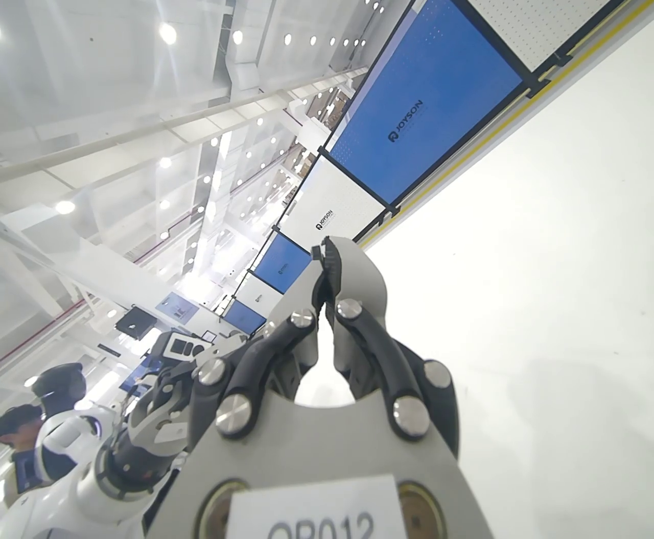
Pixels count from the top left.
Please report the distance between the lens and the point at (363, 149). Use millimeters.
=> 2287 mm
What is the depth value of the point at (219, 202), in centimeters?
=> 745.8 cm
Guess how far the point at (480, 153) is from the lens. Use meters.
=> 1.771 m
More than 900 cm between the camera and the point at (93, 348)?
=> No
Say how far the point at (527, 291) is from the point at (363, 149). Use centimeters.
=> 237.7 cm
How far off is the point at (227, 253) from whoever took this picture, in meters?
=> 7.378 m
